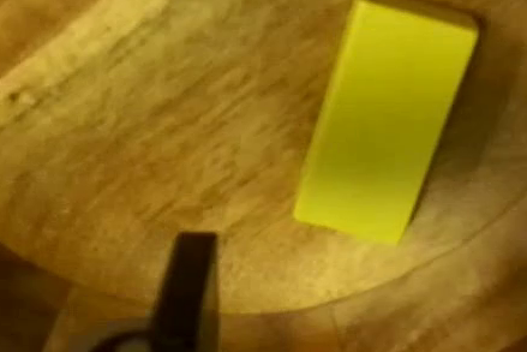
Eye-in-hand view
- Any idea how wide the yellow block at column 409, row 41 is? Report lengths in millimeters.
= 29
- How far off is the yellow block at column 409, row 41 from whoever took this picture? Report lengths in millimeters.
= 203
- how long is the yellow block at column 409, row 41
Report lengths in millimeters.
= 60
